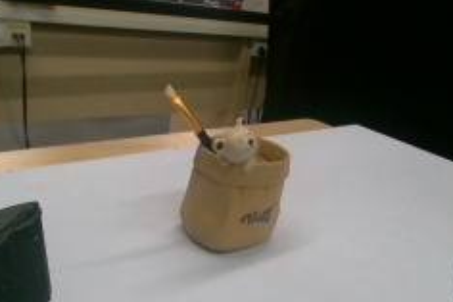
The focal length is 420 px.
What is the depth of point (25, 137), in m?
1.556
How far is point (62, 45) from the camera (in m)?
1.504
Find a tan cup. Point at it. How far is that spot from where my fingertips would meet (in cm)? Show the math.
Where the fingertips would meet: at (246, 219), depth ~ 11.2 cm
Tan cup: at (231, 206), depth ~ 31.7 cm
Forward = object depth - fingertip depth = 31.7 - 11.2 = 20.5 cm
Right of the fingertips ~ 0.7 cm
Down from the fingertips ~ -0.6 cm
Distance = sqrt(forward**2 + right**2 + down**2) = sqrt(20.5**2 + 0.7**2 + (-0.6)**2) = 20.5 cm
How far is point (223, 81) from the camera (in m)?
2.018
